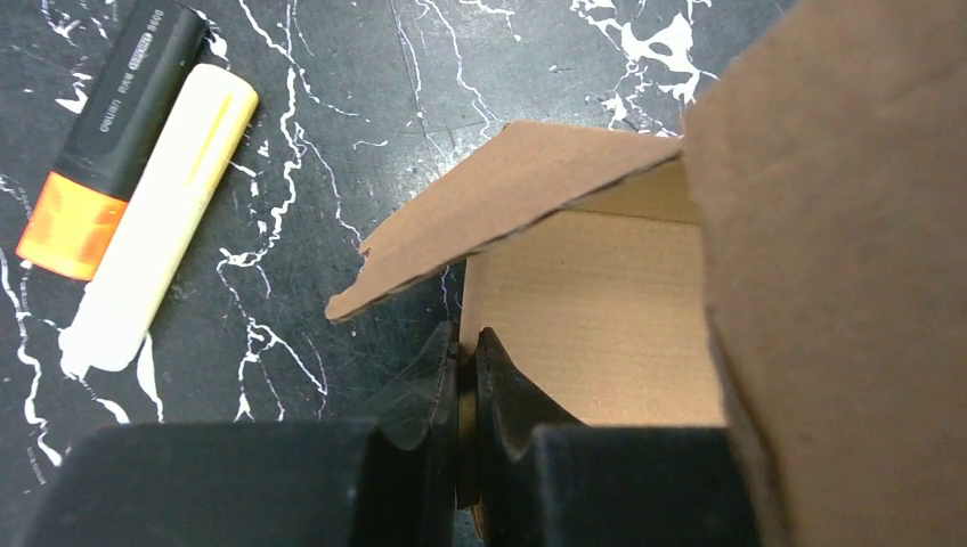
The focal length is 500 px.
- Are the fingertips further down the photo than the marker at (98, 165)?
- yes
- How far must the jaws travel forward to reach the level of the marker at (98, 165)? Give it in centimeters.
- 5.8cm
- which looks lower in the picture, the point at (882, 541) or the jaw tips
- the point at (882, 541)
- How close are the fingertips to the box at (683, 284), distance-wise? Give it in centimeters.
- 9.3cm
